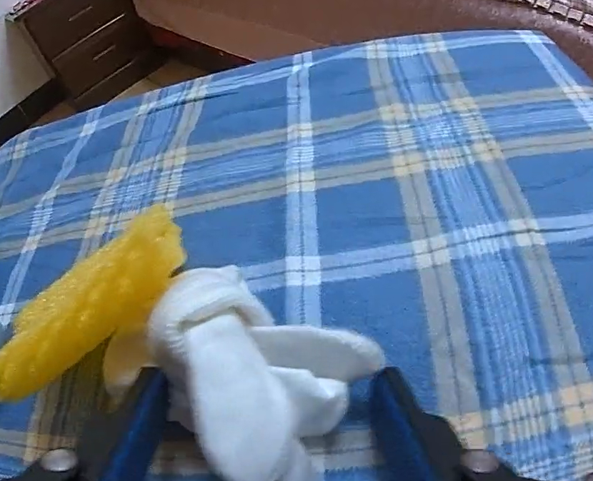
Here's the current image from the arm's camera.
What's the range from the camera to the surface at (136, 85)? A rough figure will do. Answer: approx. 157 centimeters
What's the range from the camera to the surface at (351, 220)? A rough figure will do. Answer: approx. 17 centimeters
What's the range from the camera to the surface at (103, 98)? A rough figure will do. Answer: approx. 153 centimeters
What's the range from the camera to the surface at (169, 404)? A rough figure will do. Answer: approx. 11 centimeters
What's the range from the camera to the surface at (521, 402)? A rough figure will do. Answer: approx. 11 centimeters
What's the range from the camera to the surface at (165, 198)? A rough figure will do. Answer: approx. 21 centimeters
